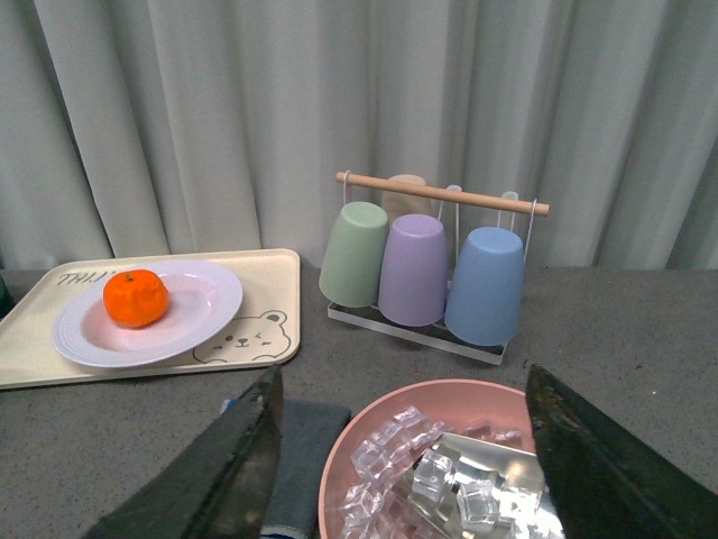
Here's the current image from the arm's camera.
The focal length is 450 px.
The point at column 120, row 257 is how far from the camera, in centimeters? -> approx. 71 centimeters
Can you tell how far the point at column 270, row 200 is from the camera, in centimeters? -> approx. 68 centimeters
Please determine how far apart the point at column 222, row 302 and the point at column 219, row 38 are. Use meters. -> approx. 0.33 meters
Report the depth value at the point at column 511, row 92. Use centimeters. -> approx. 60 centimeters
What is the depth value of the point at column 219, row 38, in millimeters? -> approx. 551 millimeters
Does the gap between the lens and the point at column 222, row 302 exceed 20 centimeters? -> yes
